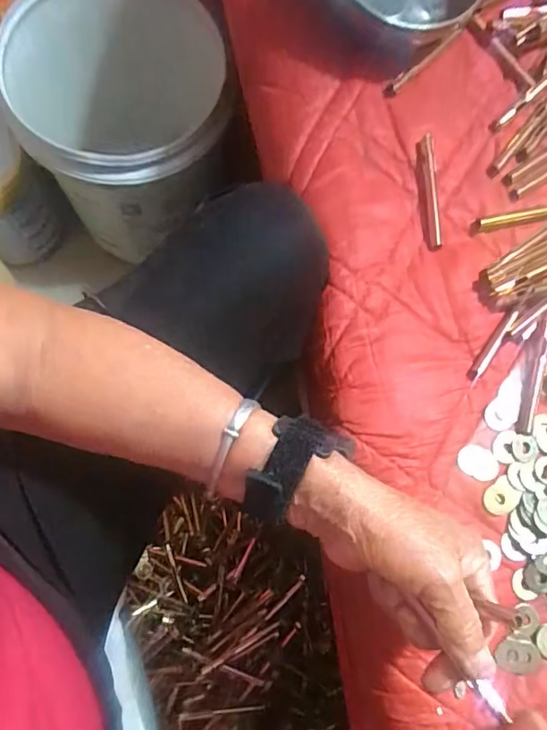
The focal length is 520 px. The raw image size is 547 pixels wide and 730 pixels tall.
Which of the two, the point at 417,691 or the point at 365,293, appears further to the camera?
the point at 365,293

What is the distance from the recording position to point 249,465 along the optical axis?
281 mm

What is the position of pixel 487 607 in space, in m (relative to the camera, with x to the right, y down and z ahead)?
(0.114, 0.129, 0.255)

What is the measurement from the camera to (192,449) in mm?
290

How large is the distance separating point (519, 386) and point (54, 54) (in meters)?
0.778

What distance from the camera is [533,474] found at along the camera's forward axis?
1.197 feet

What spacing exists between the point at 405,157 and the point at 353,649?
1.232ft

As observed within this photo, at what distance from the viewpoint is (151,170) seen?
65.0 cm

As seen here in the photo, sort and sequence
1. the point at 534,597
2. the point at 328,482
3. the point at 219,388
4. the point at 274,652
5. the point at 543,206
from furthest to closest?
1. the point at 274,652
2. the point at 543,206
3. the point at 534,597
4. the point at 219,388
5. the point at 328,482

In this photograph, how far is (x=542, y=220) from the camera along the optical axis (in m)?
0.430

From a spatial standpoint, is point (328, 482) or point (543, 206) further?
point (543, 206)

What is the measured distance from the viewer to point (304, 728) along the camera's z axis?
23.09 inches

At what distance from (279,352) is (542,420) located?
203 mm

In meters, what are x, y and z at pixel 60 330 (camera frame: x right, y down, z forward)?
(-0.116, -0.016, 0.300)

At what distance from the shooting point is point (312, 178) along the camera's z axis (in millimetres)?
425

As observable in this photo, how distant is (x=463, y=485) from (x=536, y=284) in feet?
0.537

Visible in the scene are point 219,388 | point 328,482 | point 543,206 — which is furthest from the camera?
point 543,206

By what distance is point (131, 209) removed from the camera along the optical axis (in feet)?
2.431

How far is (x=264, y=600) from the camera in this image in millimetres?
575

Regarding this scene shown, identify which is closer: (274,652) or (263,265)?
(263,265)

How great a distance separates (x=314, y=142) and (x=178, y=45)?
16.73 inches

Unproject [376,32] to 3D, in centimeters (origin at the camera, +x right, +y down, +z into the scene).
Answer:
(7.8, -23.8, 41.6)

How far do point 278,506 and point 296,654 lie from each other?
0.402 m
